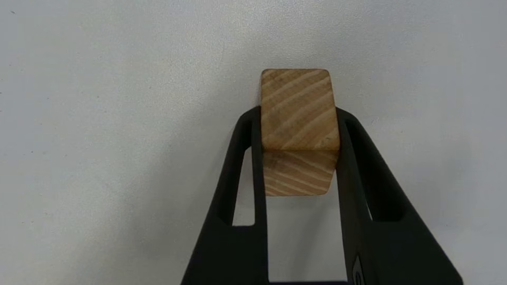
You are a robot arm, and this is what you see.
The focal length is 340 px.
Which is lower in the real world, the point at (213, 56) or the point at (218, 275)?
The point at (213, 56).

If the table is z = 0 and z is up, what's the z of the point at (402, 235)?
6.1 centimetres.

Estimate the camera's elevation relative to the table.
12.7 centimetres.

